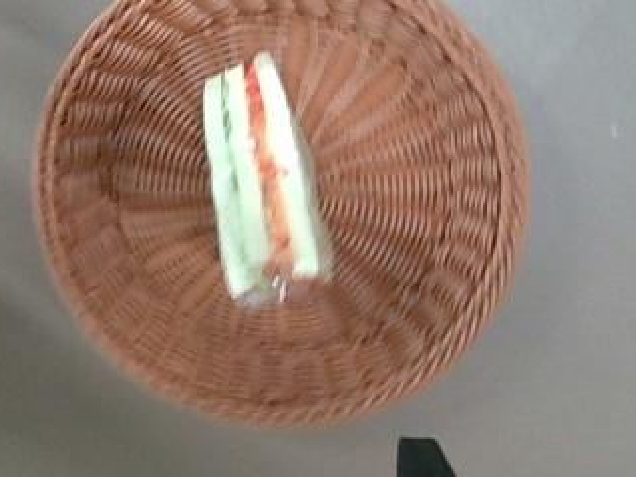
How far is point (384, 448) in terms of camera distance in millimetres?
552

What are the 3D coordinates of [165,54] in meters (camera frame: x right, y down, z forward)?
(-0.096, -0.116, 0.473)

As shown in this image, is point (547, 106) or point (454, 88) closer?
point (454, 88)

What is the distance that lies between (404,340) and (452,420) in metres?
0.089

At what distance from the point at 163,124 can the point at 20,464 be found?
11.23 inches

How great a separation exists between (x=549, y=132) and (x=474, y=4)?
9.2cm

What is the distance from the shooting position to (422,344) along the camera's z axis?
484 mm

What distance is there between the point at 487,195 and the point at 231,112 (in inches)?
6.18

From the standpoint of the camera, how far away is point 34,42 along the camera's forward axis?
1.592 feet

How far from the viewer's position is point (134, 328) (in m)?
0.495

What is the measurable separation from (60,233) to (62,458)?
0.195 m

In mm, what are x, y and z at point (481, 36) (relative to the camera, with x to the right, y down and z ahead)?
(99, -123, 478)

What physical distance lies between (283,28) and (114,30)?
103mm

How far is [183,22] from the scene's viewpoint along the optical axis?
45.5 centimetres

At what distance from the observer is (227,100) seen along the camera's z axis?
0.443m

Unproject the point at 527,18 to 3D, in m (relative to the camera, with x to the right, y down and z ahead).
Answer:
(0.125, -0.133, 0.475)

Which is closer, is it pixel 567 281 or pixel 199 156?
pixel 199 156

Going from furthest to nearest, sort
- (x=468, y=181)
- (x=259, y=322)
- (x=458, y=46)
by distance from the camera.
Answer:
(x=259, y=322) > (x=468, y=181) > (x=458, y=46)

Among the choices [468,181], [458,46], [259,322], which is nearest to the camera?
[458,46]

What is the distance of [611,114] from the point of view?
0.489 metres

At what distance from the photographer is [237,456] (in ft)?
1.831

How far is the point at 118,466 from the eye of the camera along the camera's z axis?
564mm

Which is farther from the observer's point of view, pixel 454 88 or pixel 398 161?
pixel 398 161
